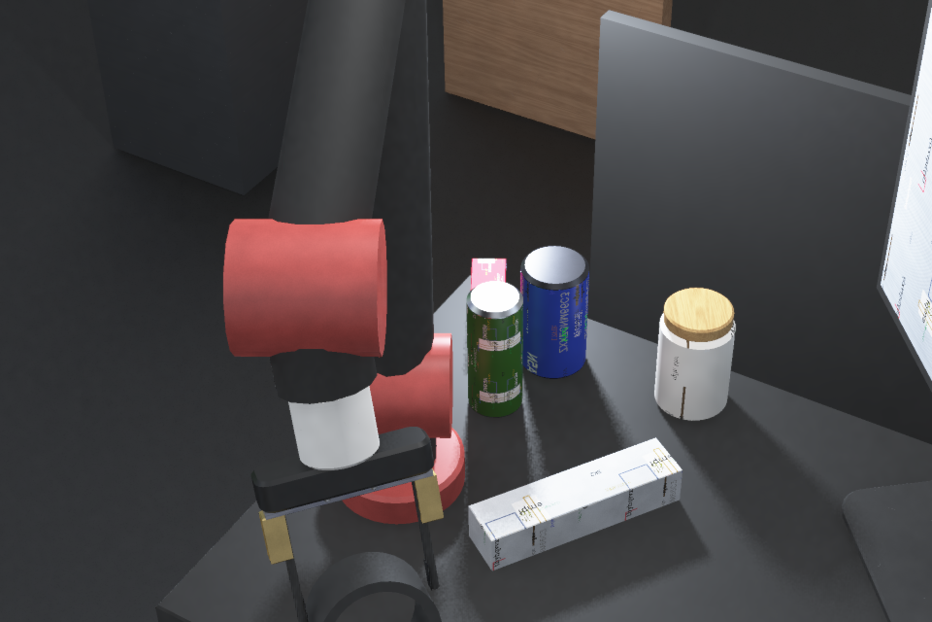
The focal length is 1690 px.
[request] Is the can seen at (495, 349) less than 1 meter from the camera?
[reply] no
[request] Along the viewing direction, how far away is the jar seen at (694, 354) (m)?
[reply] roughly 1.57 meters
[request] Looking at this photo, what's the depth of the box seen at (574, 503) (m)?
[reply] roughly 1.50 meters
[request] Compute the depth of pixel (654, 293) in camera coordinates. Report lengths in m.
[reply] roughly 2.12 meters
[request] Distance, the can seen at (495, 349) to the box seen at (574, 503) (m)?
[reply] roughly 0.17 meters
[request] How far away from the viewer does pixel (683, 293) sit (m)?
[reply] roughly 1.60 meters
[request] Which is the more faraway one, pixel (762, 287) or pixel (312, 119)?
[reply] pixel (762, 287)
